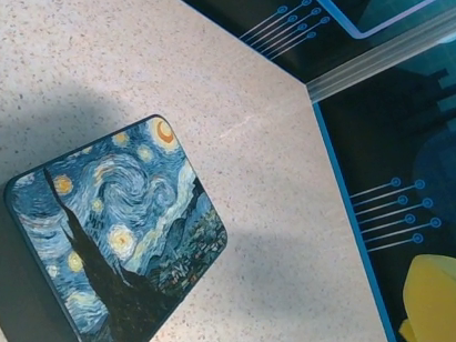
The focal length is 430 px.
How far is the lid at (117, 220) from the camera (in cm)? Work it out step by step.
Real size ≈ 12.6 cm
Edge pixels: (79, 149), (168, 315)
Size in pixels = √((168 − 79)² + (315 − 149)²) = 188 px
Depth = focal length × real size / size in pixels = 430 × 12.6 / 188 = 28.8 cm
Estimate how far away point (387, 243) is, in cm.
82.0
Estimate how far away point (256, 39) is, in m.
0.828
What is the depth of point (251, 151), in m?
0.638
